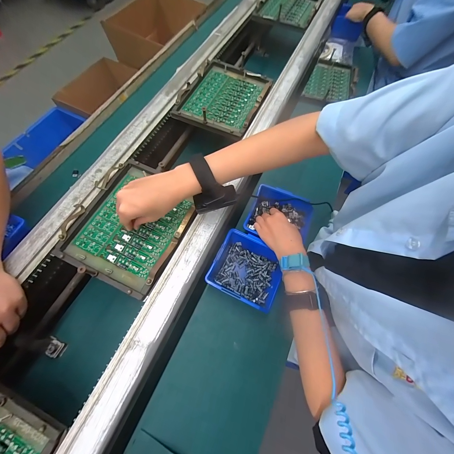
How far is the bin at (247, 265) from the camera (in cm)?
42.8
